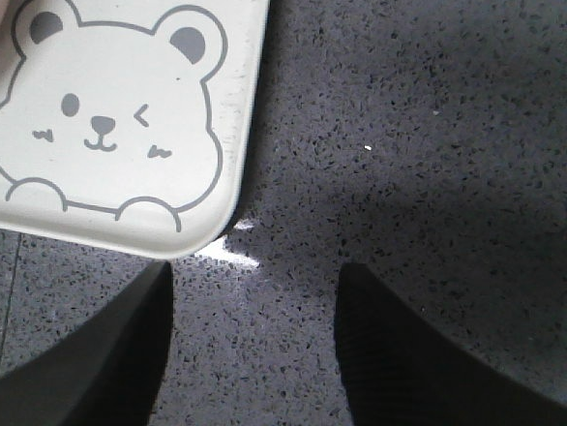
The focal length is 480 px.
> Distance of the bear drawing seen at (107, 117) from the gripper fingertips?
131 mm
